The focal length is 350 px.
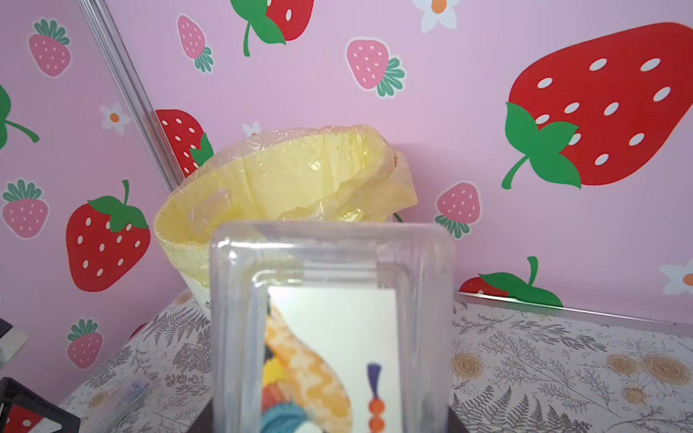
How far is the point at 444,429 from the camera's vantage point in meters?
0.071

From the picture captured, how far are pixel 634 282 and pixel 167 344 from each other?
0.768 meters

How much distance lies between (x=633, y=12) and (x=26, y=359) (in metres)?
0.996

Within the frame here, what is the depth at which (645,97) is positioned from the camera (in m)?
0.392

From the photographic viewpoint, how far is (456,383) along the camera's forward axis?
1.511 ft

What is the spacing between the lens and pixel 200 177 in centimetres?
45.4

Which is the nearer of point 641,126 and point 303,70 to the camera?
point 641,126

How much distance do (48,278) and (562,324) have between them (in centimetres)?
86.9

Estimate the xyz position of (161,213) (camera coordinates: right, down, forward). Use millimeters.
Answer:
(-205, -3, 372)

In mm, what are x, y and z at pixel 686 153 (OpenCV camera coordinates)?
(369, -65, 398)

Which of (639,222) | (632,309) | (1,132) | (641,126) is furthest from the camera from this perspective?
(1,132)

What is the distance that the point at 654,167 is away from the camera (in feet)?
1.368

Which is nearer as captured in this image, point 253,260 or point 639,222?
point 253,260

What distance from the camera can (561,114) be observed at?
43.3 centimetres

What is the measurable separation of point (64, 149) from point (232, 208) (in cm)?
42.0

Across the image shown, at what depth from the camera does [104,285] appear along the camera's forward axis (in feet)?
2.317

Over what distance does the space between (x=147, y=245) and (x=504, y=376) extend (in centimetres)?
75.5

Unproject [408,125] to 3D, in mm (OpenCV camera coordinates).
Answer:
(91, -128, 525)

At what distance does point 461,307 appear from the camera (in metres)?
0.569

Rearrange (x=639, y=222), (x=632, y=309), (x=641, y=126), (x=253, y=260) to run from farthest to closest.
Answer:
(x=632, y=309) > (x=639, y=222) > (x=641, y=126) > (x=253, y=260)

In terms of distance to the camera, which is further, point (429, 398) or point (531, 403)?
point (531, 403)

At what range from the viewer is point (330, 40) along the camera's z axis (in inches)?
20.32

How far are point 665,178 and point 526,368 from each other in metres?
0.265
